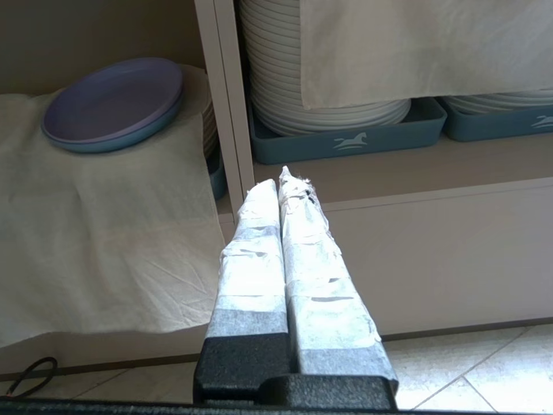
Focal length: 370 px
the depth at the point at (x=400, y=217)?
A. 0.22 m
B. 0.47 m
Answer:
B.
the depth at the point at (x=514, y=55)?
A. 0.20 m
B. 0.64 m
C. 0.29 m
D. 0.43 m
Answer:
D.
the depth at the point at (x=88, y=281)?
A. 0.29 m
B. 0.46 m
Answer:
B.
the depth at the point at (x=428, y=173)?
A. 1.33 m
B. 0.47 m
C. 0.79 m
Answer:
B.
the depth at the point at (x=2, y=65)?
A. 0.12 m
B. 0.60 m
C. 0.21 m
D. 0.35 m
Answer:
B.
